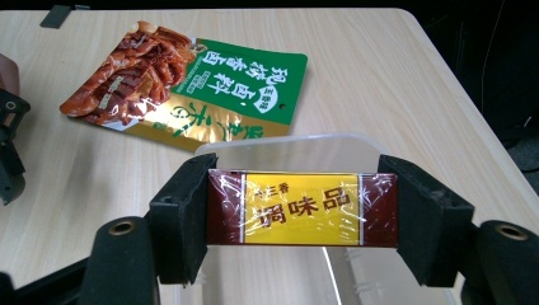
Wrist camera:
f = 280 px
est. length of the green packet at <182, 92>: 226 mm
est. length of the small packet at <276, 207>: 57 mm
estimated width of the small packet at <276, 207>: 21 mm
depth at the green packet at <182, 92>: 297 mm
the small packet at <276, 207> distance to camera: 83 mm
